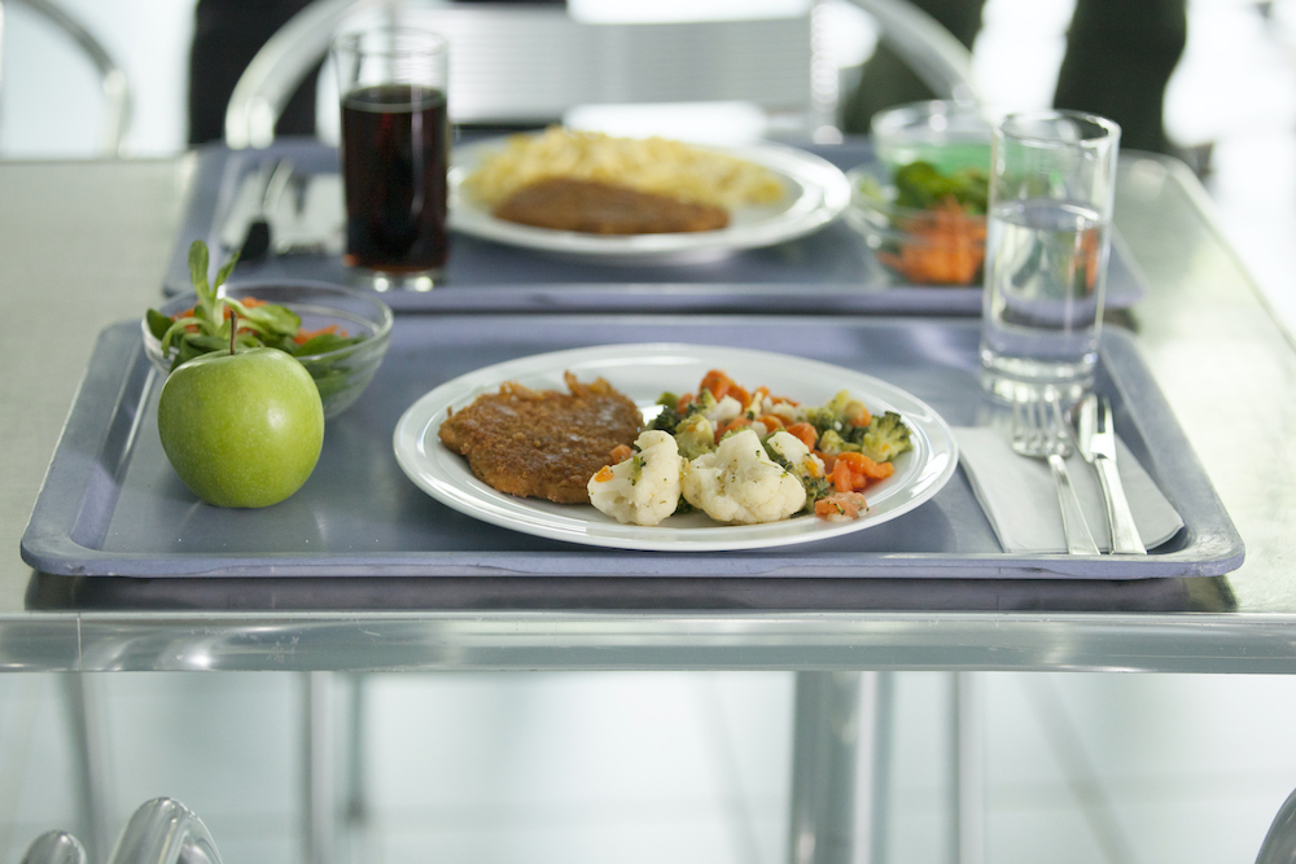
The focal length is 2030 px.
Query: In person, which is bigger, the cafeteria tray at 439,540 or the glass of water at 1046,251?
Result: the cafeteria tray
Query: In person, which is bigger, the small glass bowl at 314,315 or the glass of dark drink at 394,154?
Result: the glass of dark drink
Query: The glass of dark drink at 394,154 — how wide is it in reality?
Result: 6.0 centimeters
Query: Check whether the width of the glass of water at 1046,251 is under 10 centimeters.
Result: yes
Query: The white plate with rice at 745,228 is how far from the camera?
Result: 121.4 centimeters
